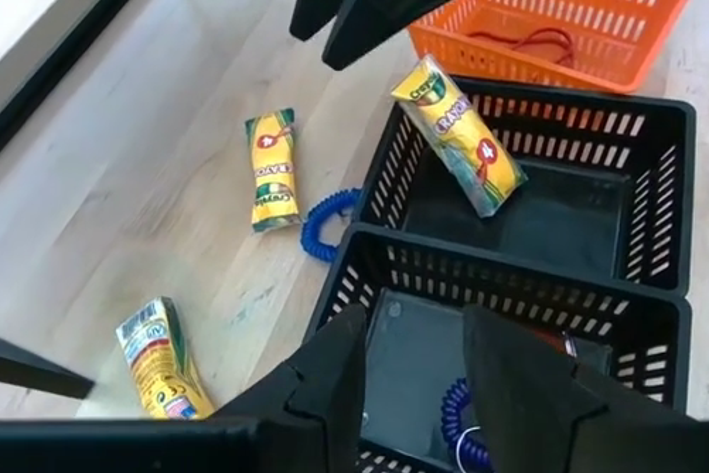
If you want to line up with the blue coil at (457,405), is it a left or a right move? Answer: Right
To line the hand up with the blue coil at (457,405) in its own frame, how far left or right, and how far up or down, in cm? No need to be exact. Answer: Right by 3 centimeters, down by 10 centimeters
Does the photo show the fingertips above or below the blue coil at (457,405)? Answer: Above
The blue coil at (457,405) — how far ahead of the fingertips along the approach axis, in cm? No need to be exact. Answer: 9 centimeters
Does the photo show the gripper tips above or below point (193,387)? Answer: Above
